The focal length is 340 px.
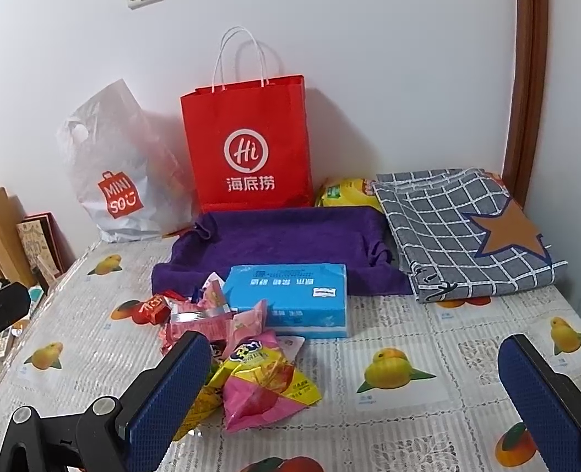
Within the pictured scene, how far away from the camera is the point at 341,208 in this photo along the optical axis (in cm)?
62.7

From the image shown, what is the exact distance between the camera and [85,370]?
14.73 inches

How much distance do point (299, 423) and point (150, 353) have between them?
22.3cm

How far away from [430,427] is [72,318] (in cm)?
54.4

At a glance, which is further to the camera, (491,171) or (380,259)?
(491,171)

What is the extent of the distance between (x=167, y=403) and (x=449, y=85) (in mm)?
721

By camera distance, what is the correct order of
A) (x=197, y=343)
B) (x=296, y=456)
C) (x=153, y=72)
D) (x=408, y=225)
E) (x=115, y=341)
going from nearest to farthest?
(x=197, y=343)
(x=296, y=456)
(x=115, y=341)
(x=408, y=225)
(x=153, y=72)

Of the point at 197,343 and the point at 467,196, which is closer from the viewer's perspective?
the point at 197,343

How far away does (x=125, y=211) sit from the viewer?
0.638 metres

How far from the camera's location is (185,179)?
0.689 m

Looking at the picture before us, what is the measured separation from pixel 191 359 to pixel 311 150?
2.116 feet

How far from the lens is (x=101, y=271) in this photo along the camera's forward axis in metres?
0.587

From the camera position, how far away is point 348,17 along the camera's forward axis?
55.0 centimetres

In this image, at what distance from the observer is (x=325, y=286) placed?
0.395 m

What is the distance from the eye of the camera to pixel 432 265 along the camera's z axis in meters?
0.436

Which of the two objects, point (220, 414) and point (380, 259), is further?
point (380, 259)

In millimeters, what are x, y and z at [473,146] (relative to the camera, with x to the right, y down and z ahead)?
(403, -204, 659)

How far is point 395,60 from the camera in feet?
1.921

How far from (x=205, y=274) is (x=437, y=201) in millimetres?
438

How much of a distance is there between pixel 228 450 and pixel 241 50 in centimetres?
65.7

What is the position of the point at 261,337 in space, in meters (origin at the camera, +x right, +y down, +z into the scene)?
(-0.032, 0.106, 0.346)

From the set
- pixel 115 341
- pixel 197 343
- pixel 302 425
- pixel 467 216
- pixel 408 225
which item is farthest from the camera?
pixel 467 216

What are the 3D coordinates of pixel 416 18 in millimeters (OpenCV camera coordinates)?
(226, -432, 532)
